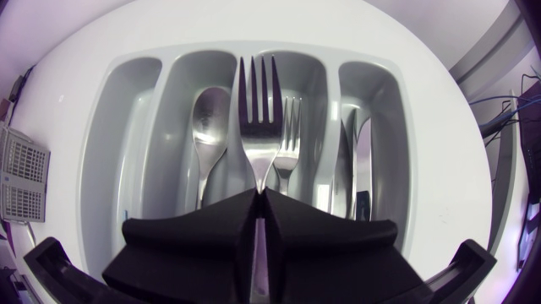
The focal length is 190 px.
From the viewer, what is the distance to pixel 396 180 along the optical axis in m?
0.119

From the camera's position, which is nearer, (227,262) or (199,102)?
(227,262)

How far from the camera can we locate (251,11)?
22.9 centimetres

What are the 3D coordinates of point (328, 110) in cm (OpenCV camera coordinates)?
(4.4, -2.1, 12.2)

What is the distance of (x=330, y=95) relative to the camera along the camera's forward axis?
12.2cm

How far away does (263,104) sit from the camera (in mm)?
112

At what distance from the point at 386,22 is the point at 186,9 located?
0.333 m

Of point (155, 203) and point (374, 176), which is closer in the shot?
point (155, 203)

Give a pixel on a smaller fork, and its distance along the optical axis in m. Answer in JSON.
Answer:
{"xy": [288, 134], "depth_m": 0.163}

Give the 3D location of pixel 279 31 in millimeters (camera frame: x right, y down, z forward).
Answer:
(21, -140, 213)

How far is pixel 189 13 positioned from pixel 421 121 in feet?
1.185

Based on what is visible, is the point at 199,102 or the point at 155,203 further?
the point at 199,102

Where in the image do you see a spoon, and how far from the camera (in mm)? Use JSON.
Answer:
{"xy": [207, 118], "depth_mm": 159}

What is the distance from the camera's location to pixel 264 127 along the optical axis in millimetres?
112

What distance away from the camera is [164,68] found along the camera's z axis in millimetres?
133

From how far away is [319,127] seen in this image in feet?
0.435

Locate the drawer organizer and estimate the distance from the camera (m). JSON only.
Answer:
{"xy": [110, 118], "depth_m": 0.152}

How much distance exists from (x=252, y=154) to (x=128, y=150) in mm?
156

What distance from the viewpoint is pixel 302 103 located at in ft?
0.537

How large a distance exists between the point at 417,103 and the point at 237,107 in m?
0.217
